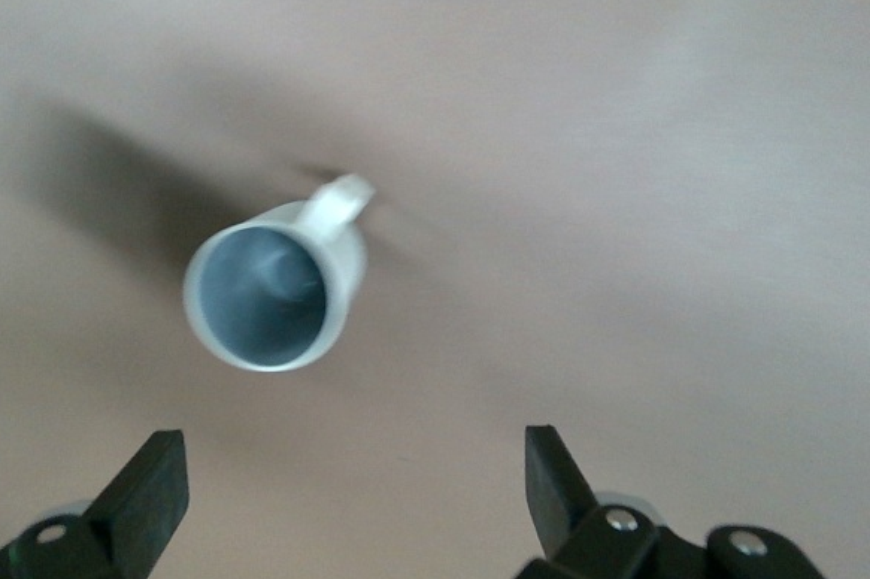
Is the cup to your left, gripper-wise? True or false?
True.
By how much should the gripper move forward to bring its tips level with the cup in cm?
20.6 centimetres.
